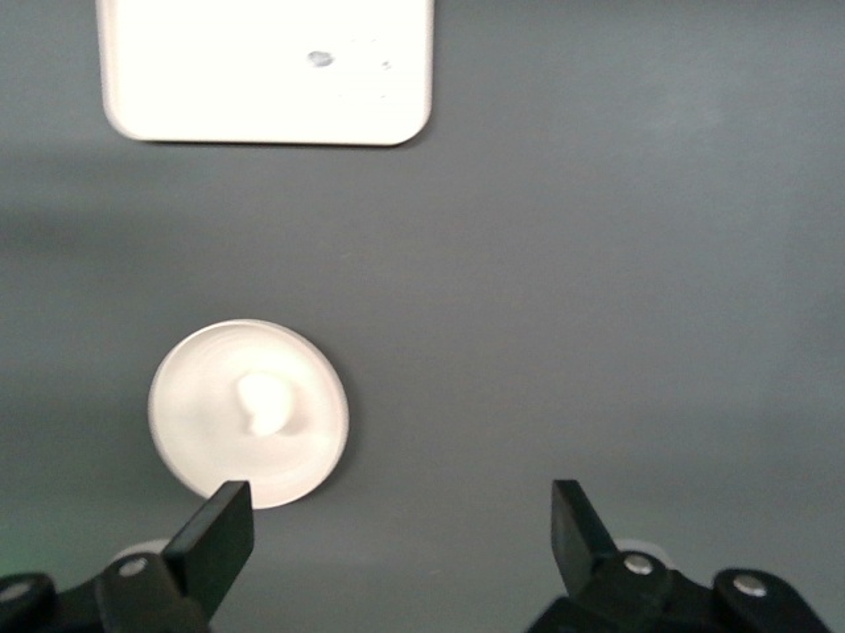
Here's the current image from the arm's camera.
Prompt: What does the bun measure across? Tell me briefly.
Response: Somewhere near 2.3 inches.

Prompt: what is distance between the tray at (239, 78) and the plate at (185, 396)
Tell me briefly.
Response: Around 12.7 inches, point to point.

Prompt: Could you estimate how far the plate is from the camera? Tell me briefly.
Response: Around 20.9 inches.

